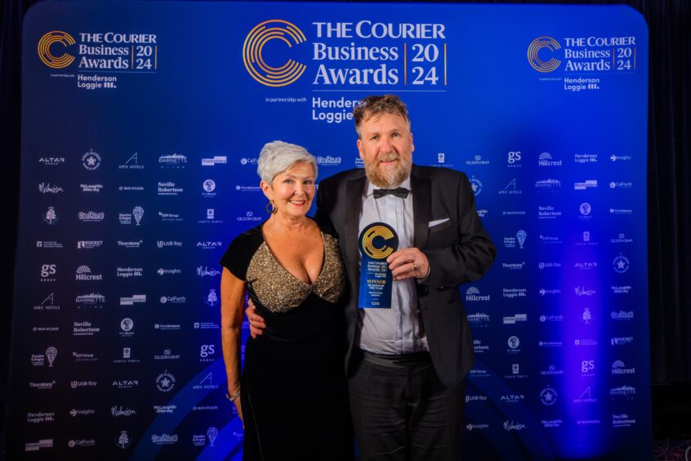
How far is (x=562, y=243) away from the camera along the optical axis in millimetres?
3156

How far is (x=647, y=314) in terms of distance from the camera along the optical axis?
3180 mm

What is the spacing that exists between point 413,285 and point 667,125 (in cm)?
316

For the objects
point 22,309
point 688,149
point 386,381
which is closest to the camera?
point 386,381

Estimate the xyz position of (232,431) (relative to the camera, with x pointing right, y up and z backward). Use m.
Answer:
(-0.76, -1.35, -3.08)

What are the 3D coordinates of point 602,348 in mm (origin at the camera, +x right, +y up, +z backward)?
(1769, -813, -3160)

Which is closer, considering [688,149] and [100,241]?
[100,241]

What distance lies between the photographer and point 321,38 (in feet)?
10.1

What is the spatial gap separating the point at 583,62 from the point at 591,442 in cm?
261

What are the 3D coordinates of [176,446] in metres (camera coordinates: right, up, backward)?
(-1.13, -1.44, -3.05)

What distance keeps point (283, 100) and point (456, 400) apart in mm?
2151

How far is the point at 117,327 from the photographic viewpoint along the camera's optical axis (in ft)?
10.00

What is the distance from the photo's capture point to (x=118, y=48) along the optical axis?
10.0ft

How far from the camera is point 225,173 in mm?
3064

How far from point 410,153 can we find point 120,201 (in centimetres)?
207

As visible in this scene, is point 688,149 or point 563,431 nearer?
point 563,431

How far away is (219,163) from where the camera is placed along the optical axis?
306 centimetres

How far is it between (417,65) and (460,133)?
0.54 m

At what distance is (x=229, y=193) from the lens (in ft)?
10.1

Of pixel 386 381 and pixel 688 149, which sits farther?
pixel 688 149

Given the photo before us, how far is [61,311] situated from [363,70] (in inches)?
101

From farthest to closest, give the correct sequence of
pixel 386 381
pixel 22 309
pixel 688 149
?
1. pixel 688 149
2. pixel 22 309
3. pixel 386 381

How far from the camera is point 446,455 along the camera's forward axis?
77.0 inches
